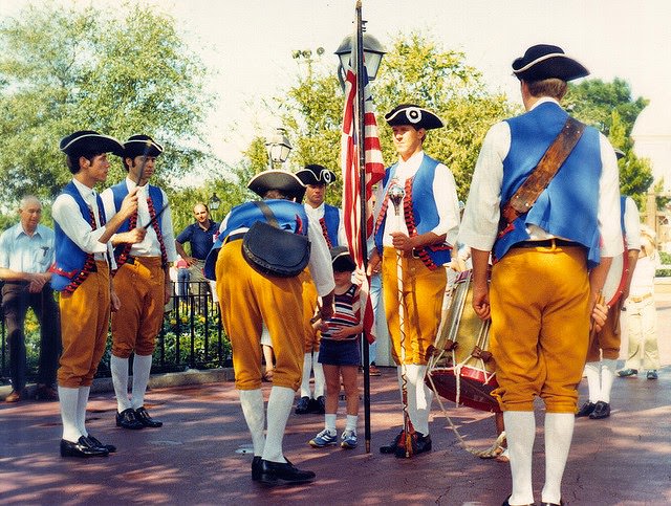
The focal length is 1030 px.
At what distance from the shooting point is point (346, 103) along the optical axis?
7.34m

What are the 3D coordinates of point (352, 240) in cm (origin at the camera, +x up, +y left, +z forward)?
(9, -12, 714)

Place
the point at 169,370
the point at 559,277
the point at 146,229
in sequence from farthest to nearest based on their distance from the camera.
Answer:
the point at 169,370 > the point at 146,229 > the point at 559,277

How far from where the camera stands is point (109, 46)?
4188 centimetres

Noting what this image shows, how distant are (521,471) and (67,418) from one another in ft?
11.4

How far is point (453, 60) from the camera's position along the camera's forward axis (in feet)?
101

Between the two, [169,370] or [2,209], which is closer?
[169,370]

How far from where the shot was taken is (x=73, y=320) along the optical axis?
7.21 meters

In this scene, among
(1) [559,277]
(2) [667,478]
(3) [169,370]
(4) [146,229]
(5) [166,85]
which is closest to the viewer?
(1) [559,277]

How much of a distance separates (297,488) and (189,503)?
705mm

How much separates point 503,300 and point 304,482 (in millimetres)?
1833

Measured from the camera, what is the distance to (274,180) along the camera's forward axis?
21.1 ft

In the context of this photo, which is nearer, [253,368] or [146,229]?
[253,368]

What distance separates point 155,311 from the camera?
8617 millimetres

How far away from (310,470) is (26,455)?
2080 millimetres

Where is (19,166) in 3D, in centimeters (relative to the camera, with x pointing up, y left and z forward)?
(364, 1322, 4303)

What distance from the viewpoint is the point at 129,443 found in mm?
7691

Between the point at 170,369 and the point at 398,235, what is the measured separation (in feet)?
18.8

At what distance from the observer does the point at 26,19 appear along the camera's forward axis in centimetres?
4284

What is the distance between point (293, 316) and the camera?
6.26 m

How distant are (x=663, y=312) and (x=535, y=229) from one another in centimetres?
2018

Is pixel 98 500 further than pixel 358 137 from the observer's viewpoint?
No

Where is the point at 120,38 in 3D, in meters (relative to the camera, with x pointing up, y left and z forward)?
(8.67, 8.69, 41.50)
